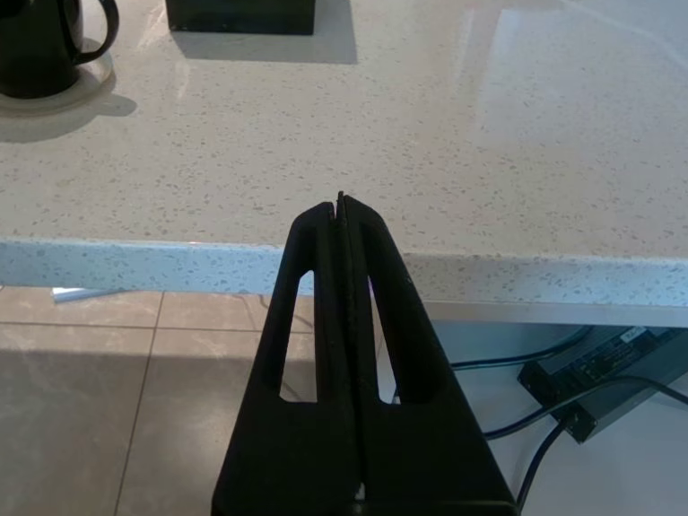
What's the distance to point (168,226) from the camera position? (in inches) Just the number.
12.2
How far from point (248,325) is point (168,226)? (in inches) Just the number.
42.3
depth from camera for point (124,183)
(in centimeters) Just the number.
33.1
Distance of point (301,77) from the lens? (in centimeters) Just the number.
42.5
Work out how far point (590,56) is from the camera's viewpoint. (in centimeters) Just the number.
48.3
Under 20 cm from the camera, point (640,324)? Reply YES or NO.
NO.
